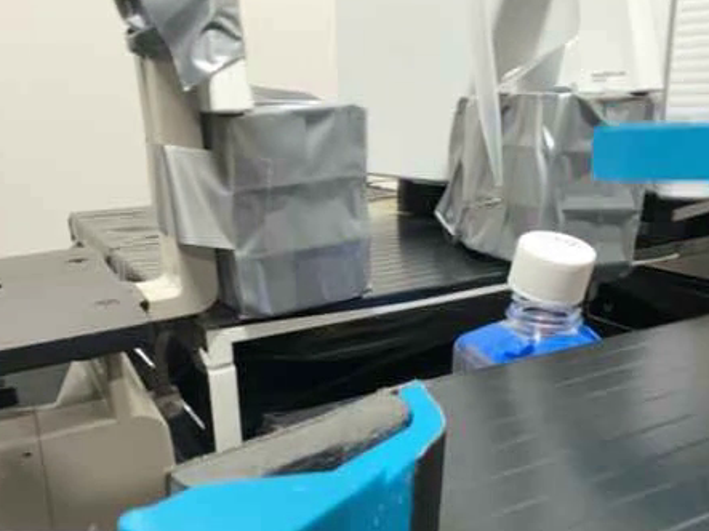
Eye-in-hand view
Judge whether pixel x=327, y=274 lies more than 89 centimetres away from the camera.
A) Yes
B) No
B)
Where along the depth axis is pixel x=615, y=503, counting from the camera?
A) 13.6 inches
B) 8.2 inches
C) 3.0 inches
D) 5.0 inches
B)
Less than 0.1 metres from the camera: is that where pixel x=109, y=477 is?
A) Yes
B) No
B)
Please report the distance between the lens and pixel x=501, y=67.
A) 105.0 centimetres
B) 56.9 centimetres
B)
